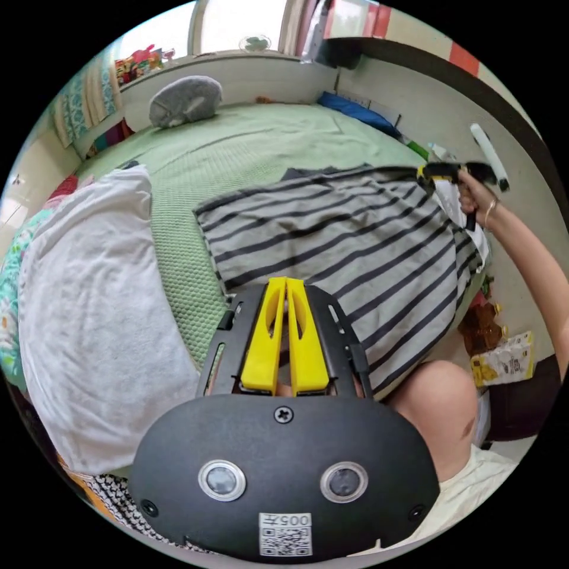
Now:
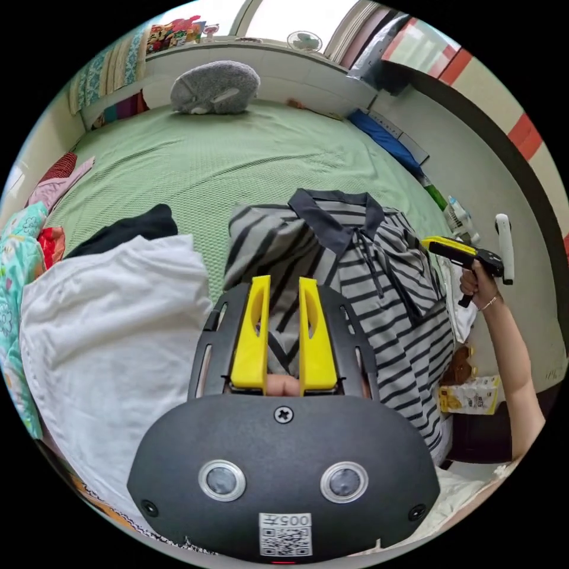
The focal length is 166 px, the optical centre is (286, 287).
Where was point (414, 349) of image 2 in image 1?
[408, 265]
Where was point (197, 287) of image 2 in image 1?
[141, 184]
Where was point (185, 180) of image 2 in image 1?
[162, 164]
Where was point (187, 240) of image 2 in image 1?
[143, 167]
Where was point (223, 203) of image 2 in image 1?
[189, 168]
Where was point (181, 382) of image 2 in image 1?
[112, 247]
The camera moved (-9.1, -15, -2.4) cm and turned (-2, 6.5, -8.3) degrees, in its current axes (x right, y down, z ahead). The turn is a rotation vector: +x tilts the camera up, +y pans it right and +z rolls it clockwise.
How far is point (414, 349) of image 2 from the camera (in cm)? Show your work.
In image 1: (408, 265)
Lens distortion: too large to triangulate
Estimated depth ≈ 28.1 cm
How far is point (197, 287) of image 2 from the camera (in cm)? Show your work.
In image 1: (141, 184)
Lens distortion: too large to triangulate
Estimated depth ≈ 12.7 cm
